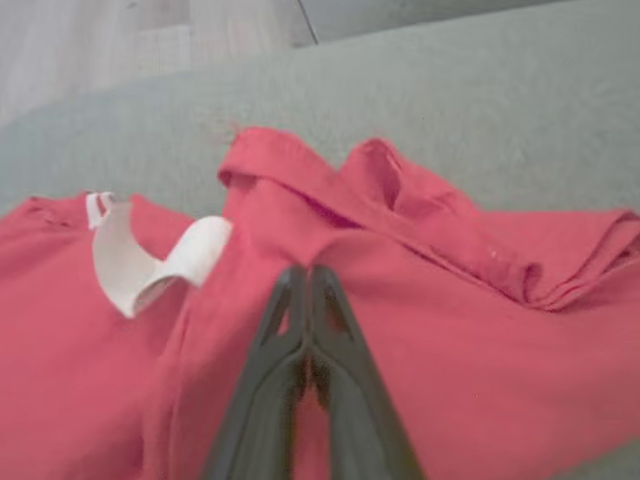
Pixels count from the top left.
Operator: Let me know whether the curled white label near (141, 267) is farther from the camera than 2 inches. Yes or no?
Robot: yes
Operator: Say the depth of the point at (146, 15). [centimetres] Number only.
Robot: 105.3
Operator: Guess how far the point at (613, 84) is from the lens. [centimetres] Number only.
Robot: 23.1
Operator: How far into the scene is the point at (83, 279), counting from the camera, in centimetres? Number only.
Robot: 14.1
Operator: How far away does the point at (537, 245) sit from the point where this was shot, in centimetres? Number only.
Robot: 15.7
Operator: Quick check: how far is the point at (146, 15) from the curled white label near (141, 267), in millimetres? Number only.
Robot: 1157
